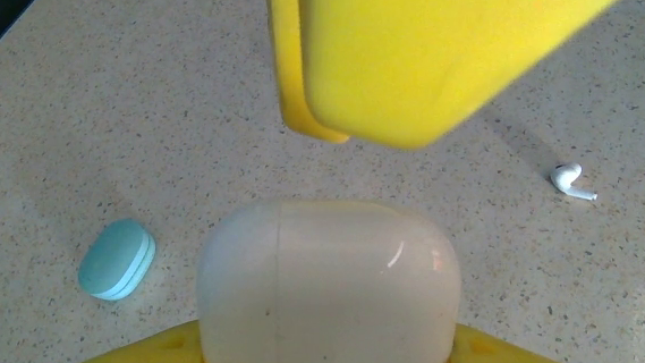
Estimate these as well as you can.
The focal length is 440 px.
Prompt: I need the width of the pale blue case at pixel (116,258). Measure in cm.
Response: 4.4 centimetres

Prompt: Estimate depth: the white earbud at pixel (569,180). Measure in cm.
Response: 30.6 centimetres

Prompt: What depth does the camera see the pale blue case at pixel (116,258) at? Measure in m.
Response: 0.314 metres

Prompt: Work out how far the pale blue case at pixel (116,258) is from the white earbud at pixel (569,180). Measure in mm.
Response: 325 millimetres

